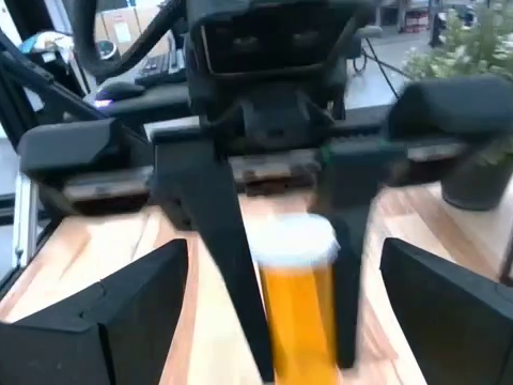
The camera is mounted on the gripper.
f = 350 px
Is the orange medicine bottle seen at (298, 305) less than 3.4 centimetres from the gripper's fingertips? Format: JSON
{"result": true}
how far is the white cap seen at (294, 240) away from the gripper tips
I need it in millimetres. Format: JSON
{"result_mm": 5}
